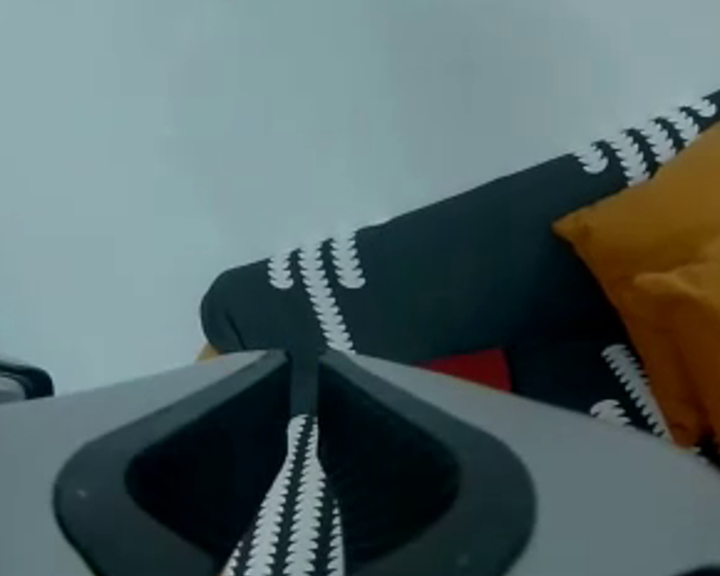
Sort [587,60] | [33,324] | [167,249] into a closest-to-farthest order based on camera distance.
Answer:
[587,60] → [167,249] → [33,324]

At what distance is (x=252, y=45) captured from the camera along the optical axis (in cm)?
50.7

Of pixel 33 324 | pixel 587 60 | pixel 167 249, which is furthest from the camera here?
pixel 33 324

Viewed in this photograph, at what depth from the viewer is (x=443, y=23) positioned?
486 millimetres

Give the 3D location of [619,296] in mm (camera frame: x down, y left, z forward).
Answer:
(31, -377, 514)

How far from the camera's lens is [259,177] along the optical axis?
637 mm

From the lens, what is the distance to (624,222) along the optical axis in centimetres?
50.1

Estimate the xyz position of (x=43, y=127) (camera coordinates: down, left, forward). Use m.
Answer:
(-0.299, 0.677, 0.583)

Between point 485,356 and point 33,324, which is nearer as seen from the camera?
point 485,356

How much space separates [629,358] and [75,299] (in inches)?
46.62

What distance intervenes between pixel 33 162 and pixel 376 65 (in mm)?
783

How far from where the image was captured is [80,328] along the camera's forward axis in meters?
0.879

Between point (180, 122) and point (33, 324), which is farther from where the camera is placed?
point (33, 324)

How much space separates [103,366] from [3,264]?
1.327 feet

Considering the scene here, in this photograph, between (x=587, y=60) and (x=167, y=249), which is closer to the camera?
(x=587, y=60)

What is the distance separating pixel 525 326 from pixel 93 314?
97.8 cm

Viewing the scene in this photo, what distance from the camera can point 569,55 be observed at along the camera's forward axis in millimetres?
505

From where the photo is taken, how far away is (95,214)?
0.692m

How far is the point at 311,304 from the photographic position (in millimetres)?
703

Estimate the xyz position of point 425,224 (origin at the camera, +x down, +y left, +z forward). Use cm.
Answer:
(-10.6, -11.5, 64.6)

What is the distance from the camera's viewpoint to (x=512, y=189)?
61.0 cm

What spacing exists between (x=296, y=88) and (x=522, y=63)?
0.382 metres
